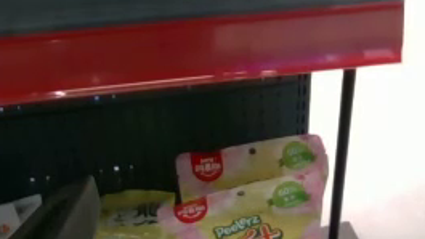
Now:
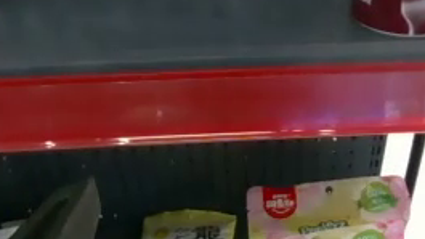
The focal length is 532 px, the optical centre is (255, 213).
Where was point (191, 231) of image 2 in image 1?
[132, 209]
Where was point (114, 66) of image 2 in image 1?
[29, 29]
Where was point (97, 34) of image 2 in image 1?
[12, 4]
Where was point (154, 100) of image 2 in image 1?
[68, 57]
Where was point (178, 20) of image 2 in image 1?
out of view
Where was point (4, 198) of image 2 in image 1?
out of view
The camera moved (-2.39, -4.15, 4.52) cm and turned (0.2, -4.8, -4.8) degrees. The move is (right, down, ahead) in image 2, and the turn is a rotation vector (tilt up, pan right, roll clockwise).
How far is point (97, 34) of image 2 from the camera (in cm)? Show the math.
Same point in image 1: (12, 4)
Lens distortion: small
Without the rotation = (12, 4) rotated by (-0.2, 4.8, 4.8) degrees = (82, -4)
Shift in y = -4 − 34 = -38 px
Pixels from centre = -4 − 213 = -217 px
Depth = (focal length × move down − pixels from centre × move ahead) / shift = (532 × (-4.15) − (-217) × 4.52) / (-38) = (-2207.8 − (-980.84)) / (-38) = -1226.96 / (-38) = 32.3 cm
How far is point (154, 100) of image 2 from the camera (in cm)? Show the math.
Same point in image 1: (68, 57)
Lens distortion: small
Without the rotation = (68, 57) rotated by (-0.2, 4.8, 4.8) degrees = (130, 50)
Shift in y = 50 − 100 = -50 px
Pixels from centre = 50 − 213 = -163 px
Depth = (focal length × move down − pixels from centre × move ahead) / shift = (532 × (-4.15) − (-163) × 4.52) / (-50) = (-2207.8 − (-736.76)) / (-50) = -1471.04 / (-50) = 29.4 cm
